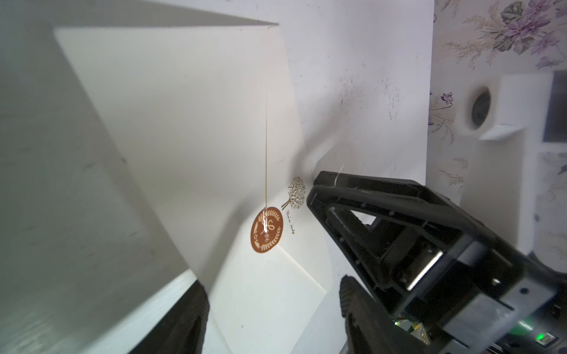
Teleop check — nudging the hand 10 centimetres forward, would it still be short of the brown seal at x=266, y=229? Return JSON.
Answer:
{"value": false}
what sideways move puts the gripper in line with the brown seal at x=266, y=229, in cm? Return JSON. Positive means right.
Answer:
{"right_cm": -1}
